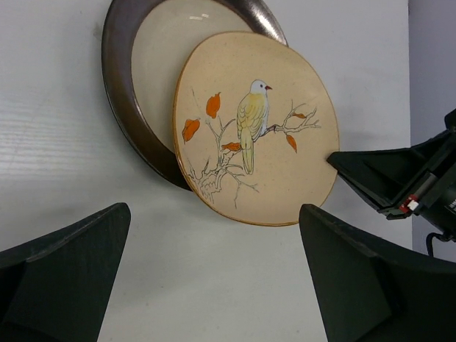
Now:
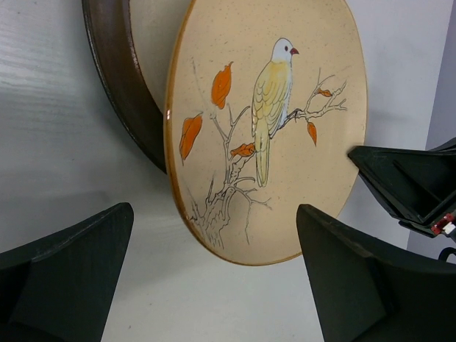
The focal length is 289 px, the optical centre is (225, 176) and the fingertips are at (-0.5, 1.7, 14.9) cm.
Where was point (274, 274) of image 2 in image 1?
[274, 272]
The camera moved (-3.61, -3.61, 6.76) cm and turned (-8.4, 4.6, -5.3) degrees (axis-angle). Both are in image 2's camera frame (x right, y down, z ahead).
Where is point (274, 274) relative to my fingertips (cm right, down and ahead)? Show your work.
Match in image 1: (274, 272)
Lens distortion: small
Corrected for the turn = (274, 272) rotated by (8.4, -4.6, 5.3) degrees = (242, 229)
Disparity in y = 229 - 274 = -45 px
Pixels from centre = 229 - 176 = 53 px
Depth = (focal length × move down - pixels from centre × move ahead) / disparity = (289 × (-3.61) - 53 × 6.76) / (-45) = (-1043.29 - 358.28) / (-45) = -1401.57 / (-45) = 31.1 cm
Right of the camera = (x - centre x) × depth / focal length = (274 - 225) × 31.1 / 289 = 5.3 cm
Down from the camera = (y - centre y) × depth / focal length = (274 - 176) × 31.1 / 289 = 10.5 cm
From the fingertips = (right, down, depth) - fingertips = (5.3, 10.5, 31.1) - (-0.5, 1.7, 14.9) = (5.8, 8.8, 16.2) cm
Between the fingers? no
